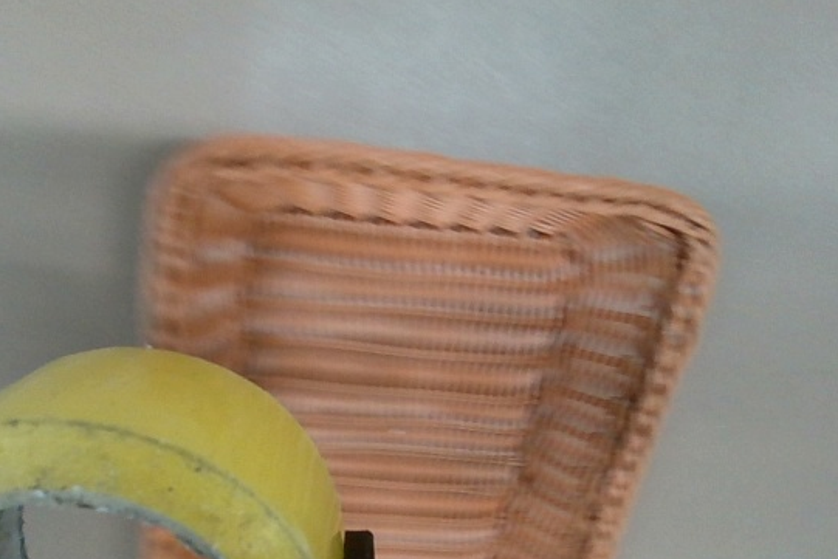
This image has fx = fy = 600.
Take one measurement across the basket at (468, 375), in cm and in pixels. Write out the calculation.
Actual size ≈ 24.2 cm
Edge pixels: (143, 309), (657, 429)
Apparent size = √((657 - 143)² + (429 - 309)²) = 528 px
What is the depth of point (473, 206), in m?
0.277
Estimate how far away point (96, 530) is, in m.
0.346
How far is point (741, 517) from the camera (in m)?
0.397
